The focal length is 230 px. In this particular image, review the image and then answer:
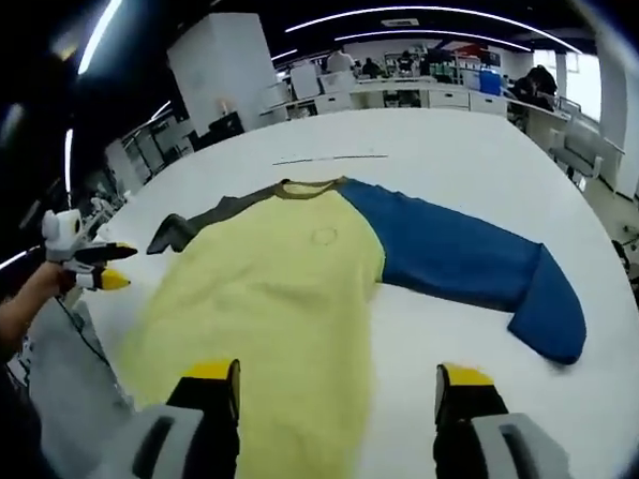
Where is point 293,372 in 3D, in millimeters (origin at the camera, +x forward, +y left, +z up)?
(163, 23, -109)

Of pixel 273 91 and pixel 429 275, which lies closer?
pixel 429 275

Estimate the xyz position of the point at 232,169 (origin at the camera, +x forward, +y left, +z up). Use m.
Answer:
(0.644, 0.271, 0.219)

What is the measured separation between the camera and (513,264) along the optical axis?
176mm

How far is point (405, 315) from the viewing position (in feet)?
0.585

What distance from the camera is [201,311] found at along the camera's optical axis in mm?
240

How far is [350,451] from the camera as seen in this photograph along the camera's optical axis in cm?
10.5

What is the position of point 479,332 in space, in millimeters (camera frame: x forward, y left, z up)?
(143, -134, -76)

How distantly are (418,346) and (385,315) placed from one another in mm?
41

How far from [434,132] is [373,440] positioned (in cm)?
66.4

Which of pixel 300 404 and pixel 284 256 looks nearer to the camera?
pixel 300 404

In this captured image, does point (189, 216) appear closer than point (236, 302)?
No

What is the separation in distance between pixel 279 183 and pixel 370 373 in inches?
14.72

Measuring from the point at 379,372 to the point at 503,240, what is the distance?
0.683 feet

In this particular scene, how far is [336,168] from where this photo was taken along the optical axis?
0.439 metres

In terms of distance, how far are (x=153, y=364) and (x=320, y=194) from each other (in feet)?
1.143

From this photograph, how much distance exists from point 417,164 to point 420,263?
0.252 meters

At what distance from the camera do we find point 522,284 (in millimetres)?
152

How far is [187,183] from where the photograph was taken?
2.415 ft

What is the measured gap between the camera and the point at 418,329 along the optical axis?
0.165 m

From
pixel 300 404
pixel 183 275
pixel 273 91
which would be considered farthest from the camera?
pixel 273 91

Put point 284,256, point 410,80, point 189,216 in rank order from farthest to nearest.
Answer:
point 410,80
point 189,216
point 284,256

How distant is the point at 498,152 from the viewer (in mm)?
378
